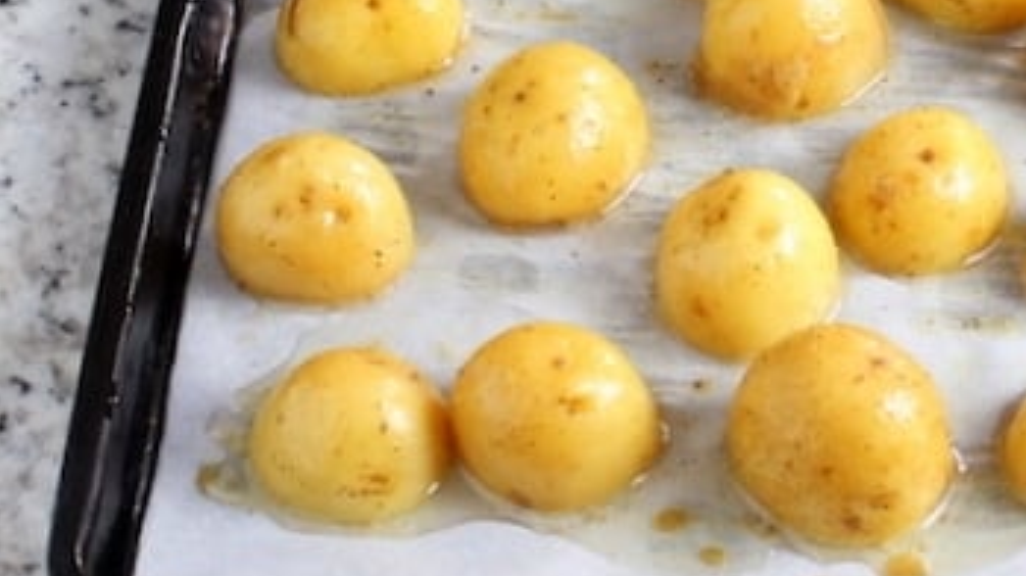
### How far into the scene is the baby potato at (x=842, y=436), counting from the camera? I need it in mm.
813mm

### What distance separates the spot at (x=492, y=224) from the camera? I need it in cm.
88.4cm

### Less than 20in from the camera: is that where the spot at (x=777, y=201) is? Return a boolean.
False

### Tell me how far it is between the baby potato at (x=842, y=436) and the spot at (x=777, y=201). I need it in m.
0.065m

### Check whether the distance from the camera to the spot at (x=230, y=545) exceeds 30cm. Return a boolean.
True

